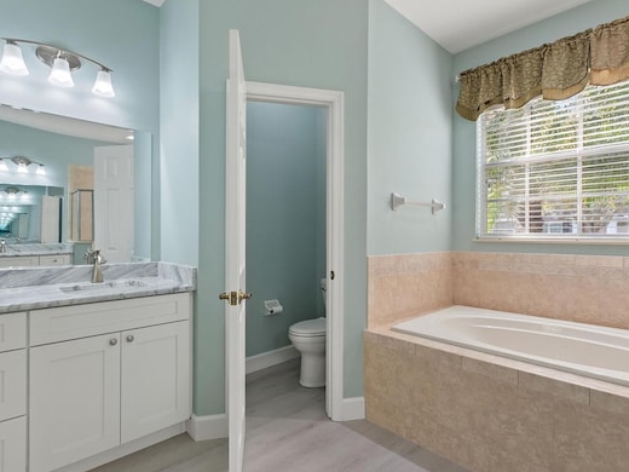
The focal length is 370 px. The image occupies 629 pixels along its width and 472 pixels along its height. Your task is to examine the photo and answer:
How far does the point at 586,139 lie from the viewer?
266 centimetres

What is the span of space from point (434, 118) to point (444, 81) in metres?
0.36

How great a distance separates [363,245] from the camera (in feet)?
7.94

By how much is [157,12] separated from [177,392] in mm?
2421

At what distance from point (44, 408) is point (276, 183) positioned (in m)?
2.28

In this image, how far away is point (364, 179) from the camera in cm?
241

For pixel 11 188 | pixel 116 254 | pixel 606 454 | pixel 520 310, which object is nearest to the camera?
pixel 606 454

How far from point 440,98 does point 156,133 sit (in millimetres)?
2220

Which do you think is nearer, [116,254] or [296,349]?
[116,254]

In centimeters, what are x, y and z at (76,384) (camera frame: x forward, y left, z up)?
(167, 111, -69)

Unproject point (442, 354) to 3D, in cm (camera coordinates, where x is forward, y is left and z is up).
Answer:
(203, -66, -62)

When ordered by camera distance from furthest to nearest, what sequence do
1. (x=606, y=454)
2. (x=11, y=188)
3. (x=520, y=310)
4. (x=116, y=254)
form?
(x=520, y=310) > (x=116, y=254) > (x=11, y=188) > (x=606, y=454)

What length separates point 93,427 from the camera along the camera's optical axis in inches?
68.0

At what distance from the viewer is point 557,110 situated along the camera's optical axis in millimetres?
2768

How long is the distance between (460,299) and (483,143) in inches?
50.6

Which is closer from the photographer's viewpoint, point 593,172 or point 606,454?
point 606,454

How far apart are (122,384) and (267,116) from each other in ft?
7.61

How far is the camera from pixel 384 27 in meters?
2.50

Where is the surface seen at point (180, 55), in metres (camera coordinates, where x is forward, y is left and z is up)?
(2.17, 0.81, 1.10)

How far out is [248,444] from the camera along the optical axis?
2.06m

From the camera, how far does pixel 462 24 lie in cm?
279

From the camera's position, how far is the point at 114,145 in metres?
2.28

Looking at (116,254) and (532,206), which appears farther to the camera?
(532,206)
